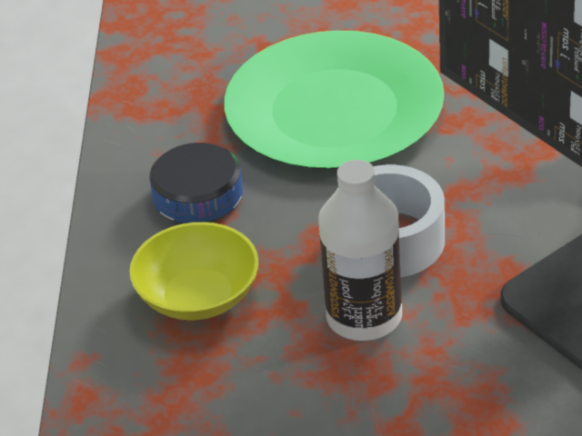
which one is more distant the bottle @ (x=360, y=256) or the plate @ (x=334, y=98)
The plate.

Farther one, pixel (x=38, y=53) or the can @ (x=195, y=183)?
Pixel (x=38, y=53).

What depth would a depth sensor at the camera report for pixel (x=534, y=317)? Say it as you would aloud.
Five feet.

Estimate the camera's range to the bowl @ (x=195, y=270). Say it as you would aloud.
Five feet.

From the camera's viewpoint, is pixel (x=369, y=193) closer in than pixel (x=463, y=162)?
Yes.

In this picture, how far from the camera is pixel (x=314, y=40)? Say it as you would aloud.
Six feet.

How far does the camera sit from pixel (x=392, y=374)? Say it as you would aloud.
Five feet.

